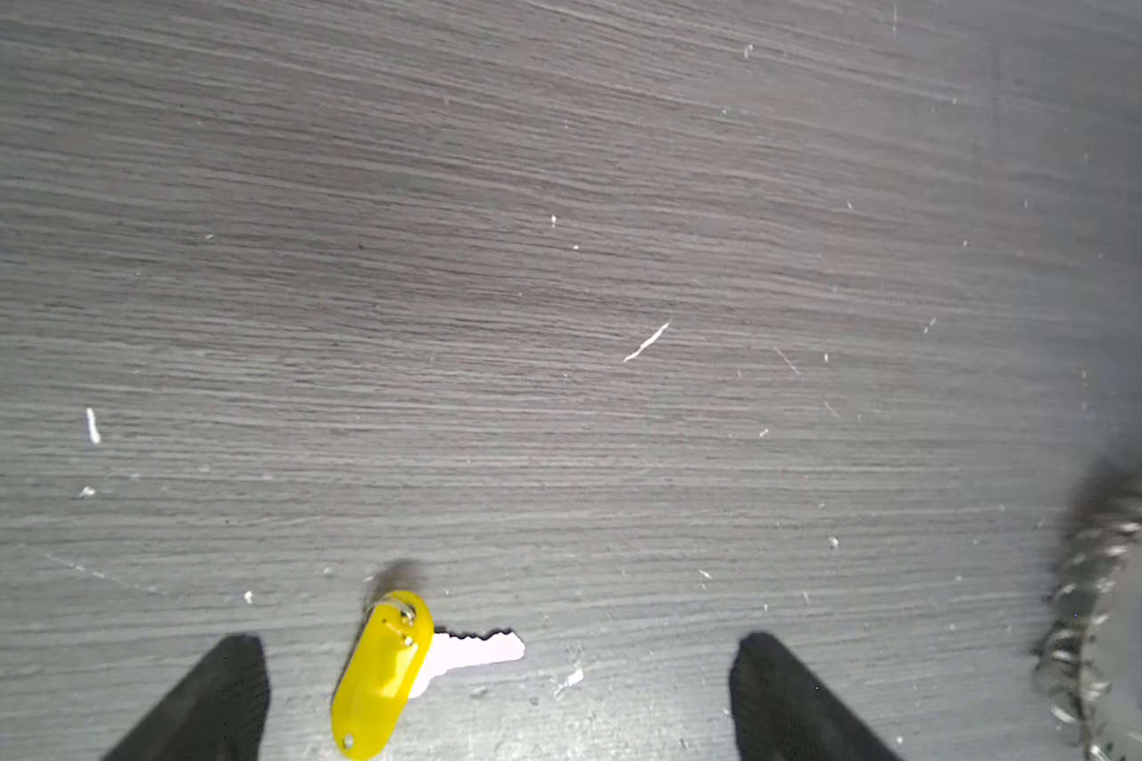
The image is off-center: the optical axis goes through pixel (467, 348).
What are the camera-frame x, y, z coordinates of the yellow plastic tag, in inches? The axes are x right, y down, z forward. -1.5, 4.2, 7.3
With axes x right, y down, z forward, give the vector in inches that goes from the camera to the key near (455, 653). -0.5, 4.1, 8.0
